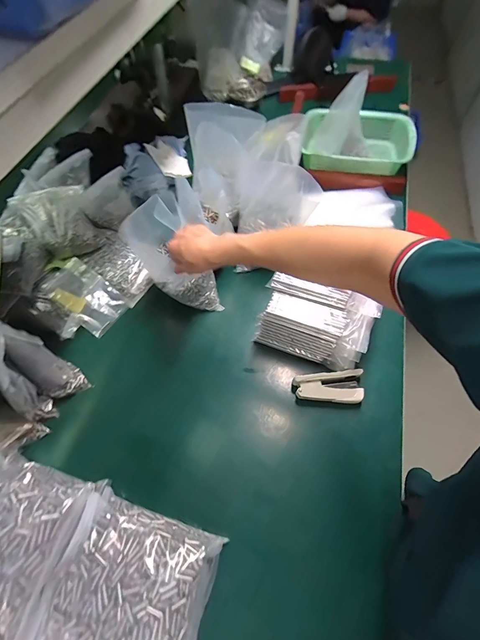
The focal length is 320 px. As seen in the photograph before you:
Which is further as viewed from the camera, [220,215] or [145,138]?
[145,138]

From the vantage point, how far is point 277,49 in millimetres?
1141

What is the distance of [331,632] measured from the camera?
417 mm

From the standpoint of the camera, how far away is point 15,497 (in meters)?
0.403

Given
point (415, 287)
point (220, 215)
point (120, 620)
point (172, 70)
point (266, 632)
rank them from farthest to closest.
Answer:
point (172, 70) > point (220, 215) > point (266, 632) > point (120, 620) > point (415, 287)

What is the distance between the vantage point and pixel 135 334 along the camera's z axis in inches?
29.67

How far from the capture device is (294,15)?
3.316 feet

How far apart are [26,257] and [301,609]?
772 mm

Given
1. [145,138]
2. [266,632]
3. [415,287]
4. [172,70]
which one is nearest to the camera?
[415,287]

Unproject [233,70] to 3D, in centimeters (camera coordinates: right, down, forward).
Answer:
(-2.2, -83.8, 107.0)

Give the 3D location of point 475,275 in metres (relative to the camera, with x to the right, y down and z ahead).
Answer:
(0.163, -0.031, 0.221)

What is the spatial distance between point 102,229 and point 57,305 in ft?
0.666

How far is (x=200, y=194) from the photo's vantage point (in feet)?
2.072

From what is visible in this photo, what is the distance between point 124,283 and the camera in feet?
2.257

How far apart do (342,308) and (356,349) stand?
74 millimetres

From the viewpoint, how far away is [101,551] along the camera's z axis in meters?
0.409

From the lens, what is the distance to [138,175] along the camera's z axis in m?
0.834

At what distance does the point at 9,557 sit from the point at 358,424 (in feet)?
1.676

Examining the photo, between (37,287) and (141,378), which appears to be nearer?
(37,287)

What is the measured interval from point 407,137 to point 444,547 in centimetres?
96.6

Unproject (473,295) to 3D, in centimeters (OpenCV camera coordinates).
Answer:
(16.0, -1.7, 21.9)

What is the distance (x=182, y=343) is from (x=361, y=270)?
0.528 m

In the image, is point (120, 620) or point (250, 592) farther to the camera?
point (250, 592)
